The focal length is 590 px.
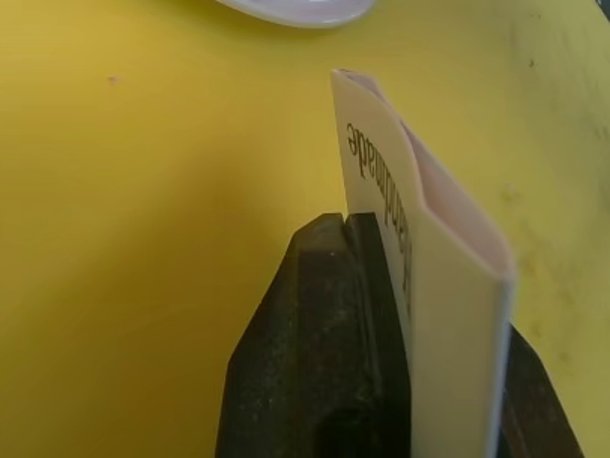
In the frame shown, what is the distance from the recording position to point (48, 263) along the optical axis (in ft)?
0.31

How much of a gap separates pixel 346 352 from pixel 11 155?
0.07 m

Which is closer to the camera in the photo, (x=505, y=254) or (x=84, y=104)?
(x=505, y=254)

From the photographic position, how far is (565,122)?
266 millimetres

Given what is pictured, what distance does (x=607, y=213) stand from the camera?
0.829 ft

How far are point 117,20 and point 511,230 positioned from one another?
135mm

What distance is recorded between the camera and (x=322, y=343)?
0.06 metres

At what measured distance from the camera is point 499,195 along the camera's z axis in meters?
0.20

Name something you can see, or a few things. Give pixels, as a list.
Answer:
- box (443, 320)

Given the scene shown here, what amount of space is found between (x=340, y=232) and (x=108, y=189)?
0.05 m

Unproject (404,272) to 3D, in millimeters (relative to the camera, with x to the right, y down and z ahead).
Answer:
(11, 5, 64)

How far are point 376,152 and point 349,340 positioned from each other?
25 mm

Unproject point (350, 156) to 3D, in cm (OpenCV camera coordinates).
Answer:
(0.7, -1.1, 9.1)

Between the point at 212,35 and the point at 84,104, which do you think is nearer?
the point at 84,104

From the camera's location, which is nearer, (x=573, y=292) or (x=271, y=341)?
(x=271, y=341)

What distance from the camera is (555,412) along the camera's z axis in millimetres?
62

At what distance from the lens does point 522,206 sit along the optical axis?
0.671 feet

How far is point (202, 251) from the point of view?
11.2 cm
